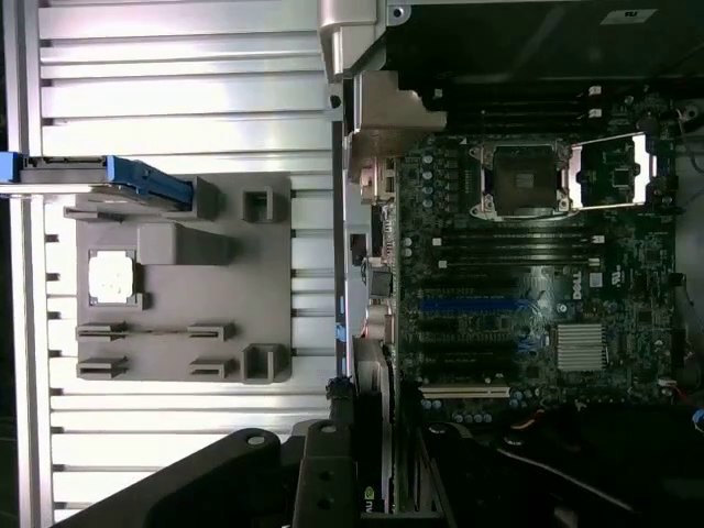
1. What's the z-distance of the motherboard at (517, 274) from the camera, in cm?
Around 40.5 centimetres.
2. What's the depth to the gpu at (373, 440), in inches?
Estimated at 5.3 inches.
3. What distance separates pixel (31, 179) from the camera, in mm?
283 millimetres, roughly.
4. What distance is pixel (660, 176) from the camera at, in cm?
Approximately 39.9 centimetres.
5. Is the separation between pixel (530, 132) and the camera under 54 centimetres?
yes
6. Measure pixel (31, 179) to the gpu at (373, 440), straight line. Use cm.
~28.7 centimetres
